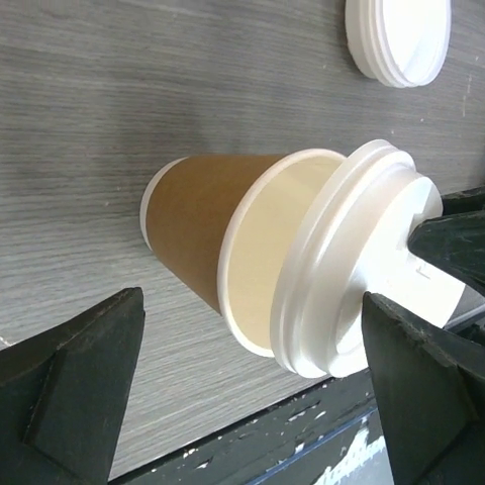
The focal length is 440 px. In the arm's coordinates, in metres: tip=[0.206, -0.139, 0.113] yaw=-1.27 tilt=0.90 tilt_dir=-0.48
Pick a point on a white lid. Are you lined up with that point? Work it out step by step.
White lid: pixel (349, 258)
Where the gripper would land, going straight down: (251, 297)
Offset right in the picture: about 0.014 m
Offset up in the picture: about 0.019 m
Picture right, in the arm's axes = (cos(yaw), sin(yaw)) = (cos(-1.27), sin(-1.27)) = (0.296, -0.955)
Picture up, in the arm's axes = (-sin(yaw), cos(yaw)) = (0.955, 0.296)
Move = offset right * picture right + offset up * picture up = 0.014 * (0.296, -0.955) + 0.019 * (0.955, 0.296) = (0.022, -0.008) m
Target = tip + move = (0.206, -0.139) + (0.022, -0.008) = (0.228, -0.147) m
Distance to move = sqrt(0.022^2 + (-0.008)^2) = 0.023 m
Lined up (within 0.02 m)? 0.023 >= 0.02, so no
